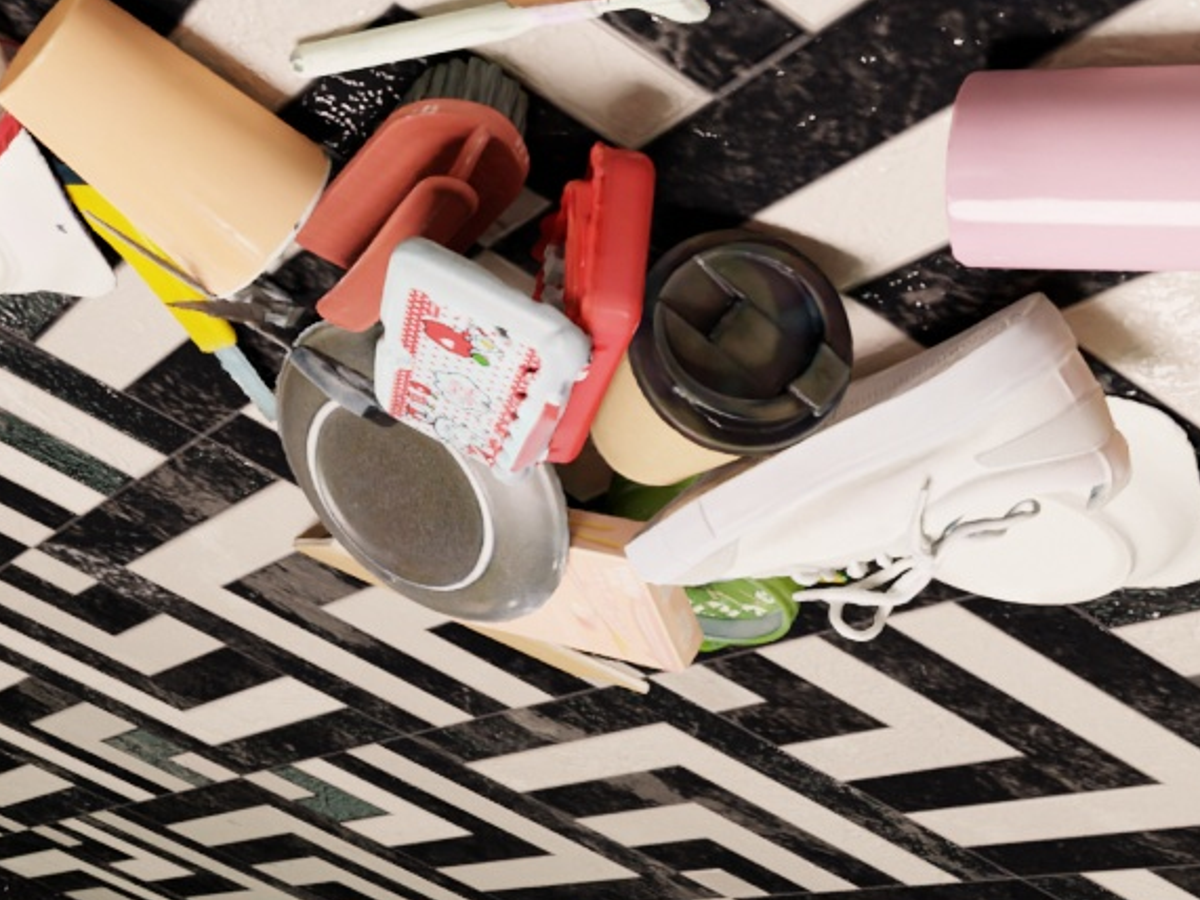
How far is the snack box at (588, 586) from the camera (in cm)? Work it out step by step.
Edge pixels: (472, 623), (688, 666)
Real span parallel to the image plane: about 11.2 cm
Apparent span = sqrt((688 - 472)^2 + (666 - 623)^2) = 220 px
Focal length: about 1930 px
Depth = focal length * real span / apparent span = 1930 * 11.2 / 220 = 98.3 cm
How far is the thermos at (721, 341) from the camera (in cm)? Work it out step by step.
Edge pixels: (613, 378), (852, 376)
Real span parallel to the image plane: about 10.0 cm
Apparent span = sqrt((852 - 613)^2 + (378 - 376)^2) = 239 px
Depth = focal length * real span / apparent span = 1930 * 10.0 / 239 = 80.8 cm
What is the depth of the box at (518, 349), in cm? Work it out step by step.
Edge pixels: (381, 407), (650, 165)
Real span parallel to the image plane: about 14.6 cm
Apparent span = sqrt((650 - 381)^2 + (407 - 165)^2) = 362 px
Depth = focal length * real span / apparent span = 1930 * 14.6 / 362 = 77.8 cm
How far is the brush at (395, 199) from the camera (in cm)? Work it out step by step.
Edge pixels: (518, 78), (319, 315)
Real span parallel to the image plane: about 12.4 cm
Apparent span = sqrt((518 - 319)^2 + (315 - 78)^2) = 309 px
Depth = focal length * real span / apparent span = 1930 * 12.4 / 309 = 77.4 cm
